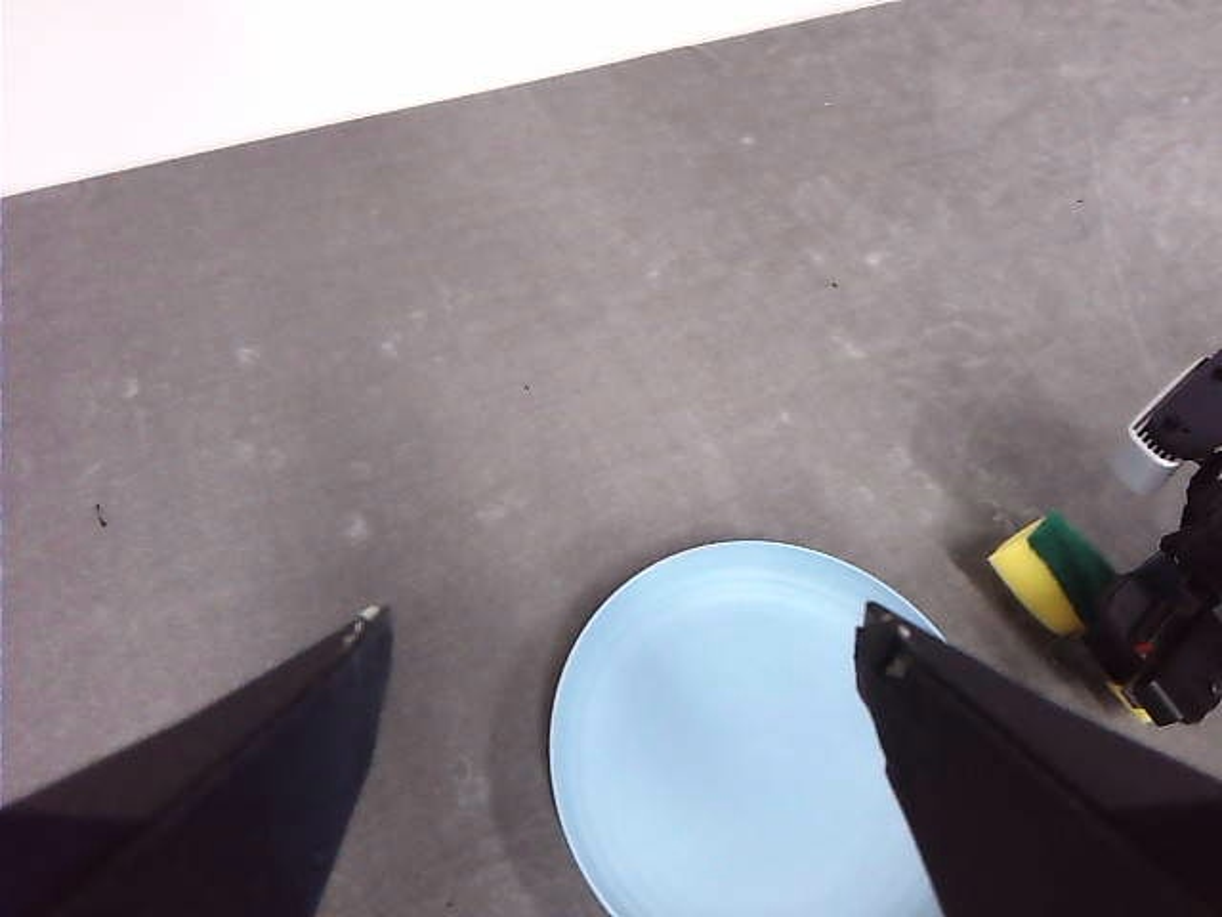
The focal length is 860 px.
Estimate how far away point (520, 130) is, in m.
0.670
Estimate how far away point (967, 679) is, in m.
0.102
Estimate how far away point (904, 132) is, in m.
0.702
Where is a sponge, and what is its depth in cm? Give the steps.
Pixel: (1054, 572)
Edge pixels: (1023, 606), (1088, 541)
Apparent size = √((1088 − 1023)² + (606 − 541)²) = 92 px
True size ≈ 4.5 cm
Depth = focal length × true size ÷ apparent size = 860 × 4.5 ÷ 92 = 42.1 cm
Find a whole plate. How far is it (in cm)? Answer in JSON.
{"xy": [718, 782], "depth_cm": 39.5}
